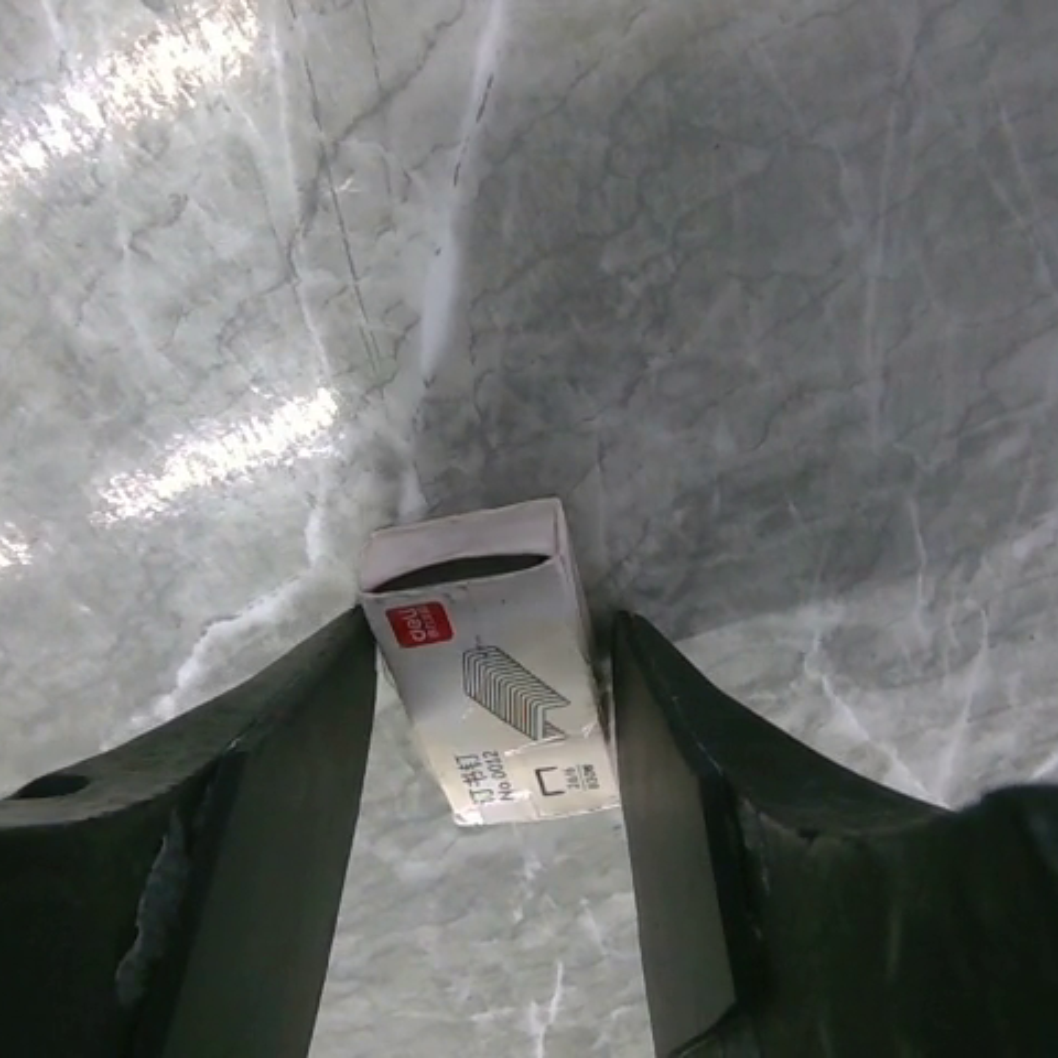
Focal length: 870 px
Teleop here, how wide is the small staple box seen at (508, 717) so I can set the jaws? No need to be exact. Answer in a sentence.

The small staple box seen at (508, 717) has a width of 3 centimetres.

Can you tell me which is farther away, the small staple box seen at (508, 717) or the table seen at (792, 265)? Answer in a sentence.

Of the pair the small staple box seen at (508, 717) and the table seen at (792, 265), the one farther out is the small staple box.

